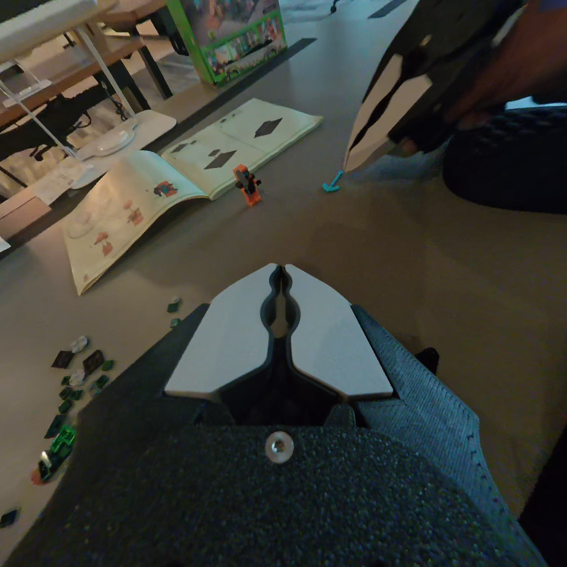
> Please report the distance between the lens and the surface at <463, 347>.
15.9 cm.
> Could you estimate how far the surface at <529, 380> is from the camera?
14.2 cm.
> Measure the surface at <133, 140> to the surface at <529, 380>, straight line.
63.3 cm.
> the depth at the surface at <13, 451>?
19.4 cm.
